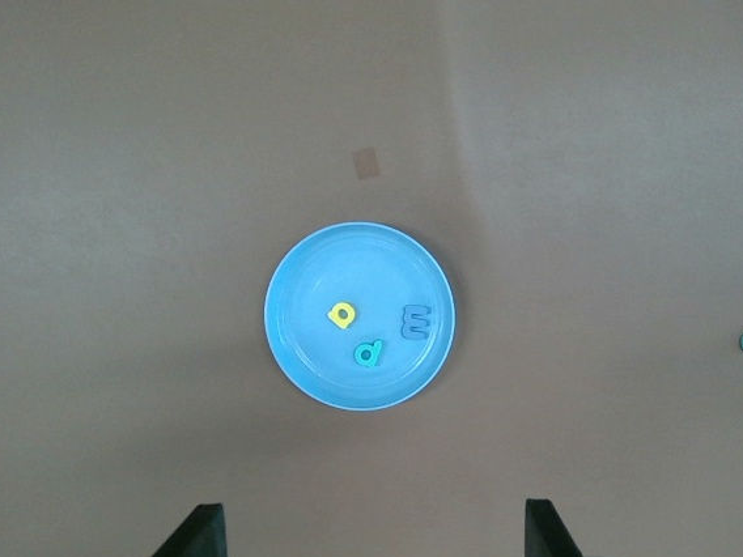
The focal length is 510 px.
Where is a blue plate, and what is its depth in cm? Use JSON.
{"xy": [360, 306], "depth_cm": 54.3}
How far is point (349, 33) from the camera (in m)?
0.50
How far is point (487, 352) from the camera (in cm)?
55.3
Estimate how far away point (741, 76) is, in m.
0.51
